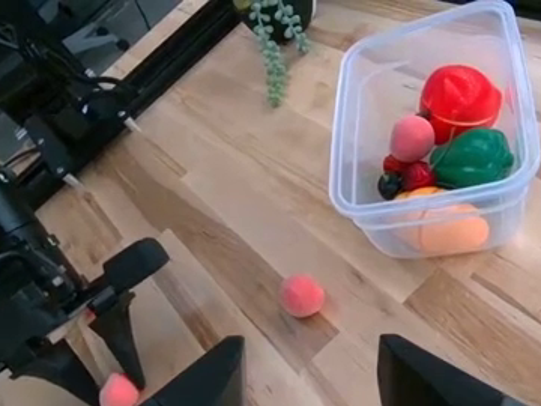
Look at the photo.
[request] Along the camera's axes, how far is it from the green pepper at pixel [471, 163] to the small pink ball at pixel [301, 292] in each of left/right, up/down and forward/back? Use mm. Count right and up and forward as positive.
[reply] -112, -88, 35
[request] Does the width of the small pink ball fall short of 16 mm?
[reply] No.
